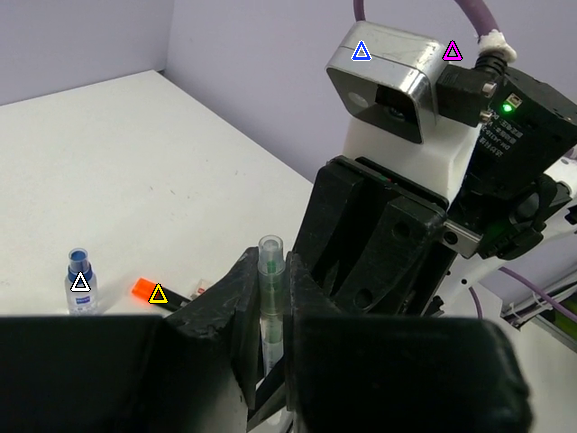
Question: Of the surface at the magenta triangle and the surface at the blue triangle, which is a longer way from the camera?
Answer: The surface at the magenta triangle

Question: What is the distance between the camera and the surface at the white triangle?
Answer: 14.9 inches

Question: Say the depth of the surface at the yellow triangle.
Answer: 19.0 inches

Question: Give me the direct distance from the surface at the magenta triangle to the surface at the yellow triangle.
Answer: 23.6 inches

